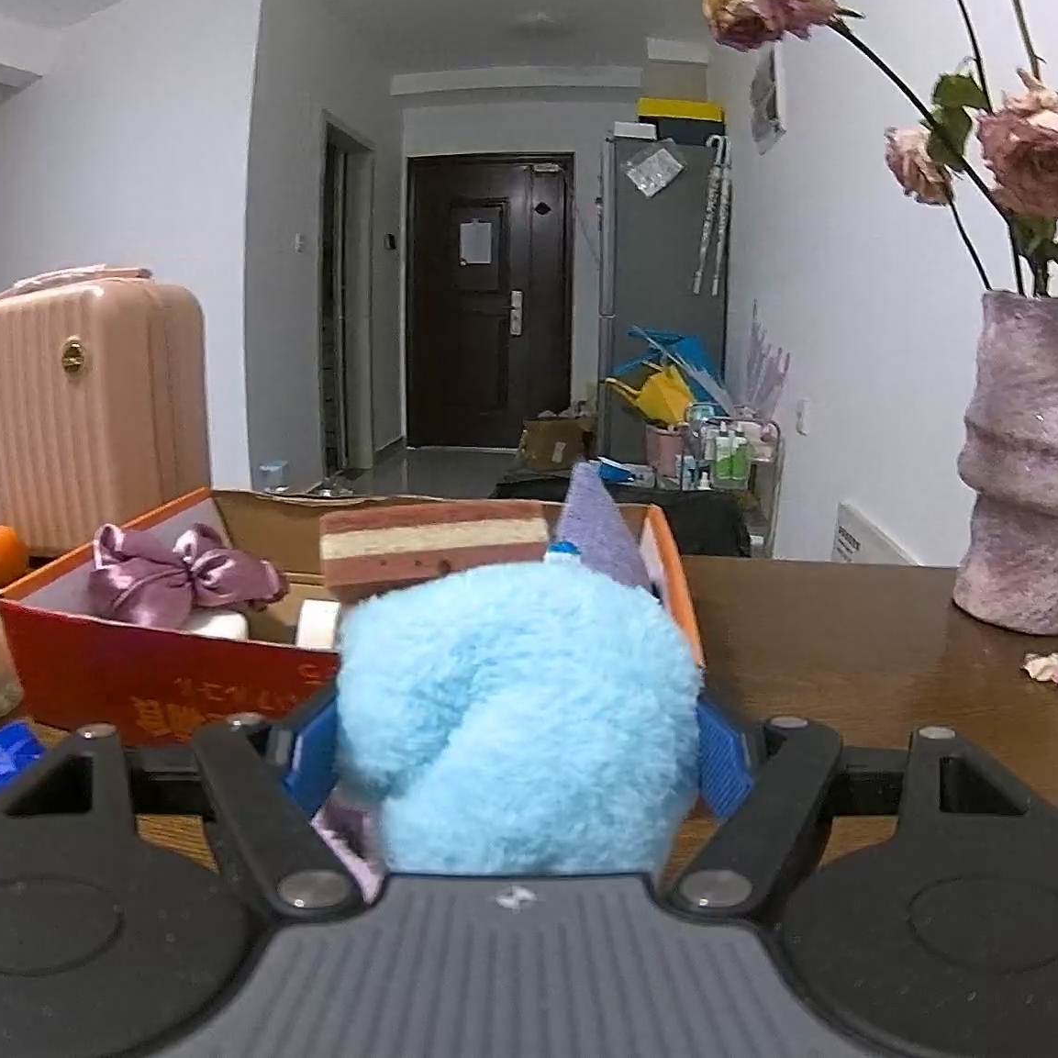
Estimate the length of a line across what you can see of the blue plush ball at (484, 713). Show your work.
Physical span ≈ 6.5 cm
Edge pixels: (338, 716), (696, 711)
Span in the image = √((696 − 338)² + (716 − 711)²) = 358 px
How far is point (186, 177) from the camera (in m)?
2.385
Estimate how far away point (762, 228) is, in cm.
208.0
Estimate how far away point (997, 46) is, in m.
0.567
